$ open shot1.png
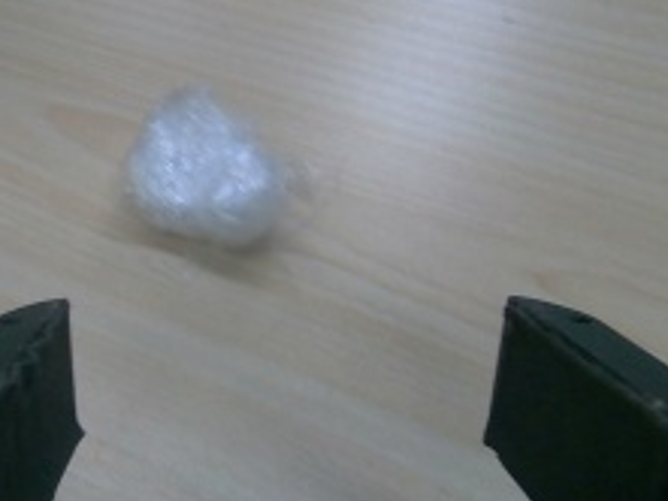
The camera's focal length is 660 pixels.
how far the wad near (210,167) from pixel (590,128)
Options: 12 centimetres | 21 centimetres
12 centimetres
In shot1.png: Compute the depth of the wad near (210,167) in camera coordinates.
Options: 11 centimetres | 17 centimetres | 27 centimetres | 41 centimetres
17 centimetres
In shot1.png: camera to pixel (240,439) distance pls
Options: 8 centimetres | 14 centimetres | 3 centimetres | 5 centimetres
14 centimetres
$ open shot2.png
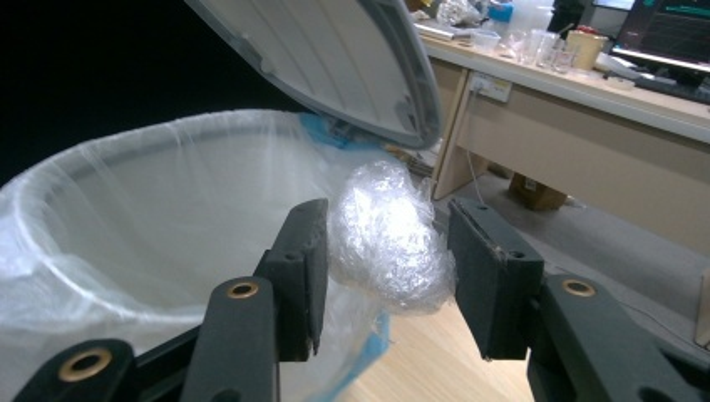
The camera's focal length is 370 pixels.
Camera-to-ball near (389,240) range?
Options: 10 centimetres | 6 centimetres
10 centimetres
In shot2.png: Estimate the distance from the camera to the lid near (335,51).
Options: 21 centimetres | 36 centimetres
21 centimetres
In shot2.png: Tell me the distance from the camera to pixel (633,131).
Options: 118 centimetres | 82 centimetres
118 centimetres
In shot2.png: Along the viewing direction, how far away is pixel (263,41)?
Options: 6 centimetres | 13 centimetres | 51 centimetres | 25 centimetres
25 centimetres
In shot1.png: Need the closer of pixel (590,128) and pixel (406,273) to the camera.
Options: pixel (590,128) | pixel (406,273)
pixel (406,273)
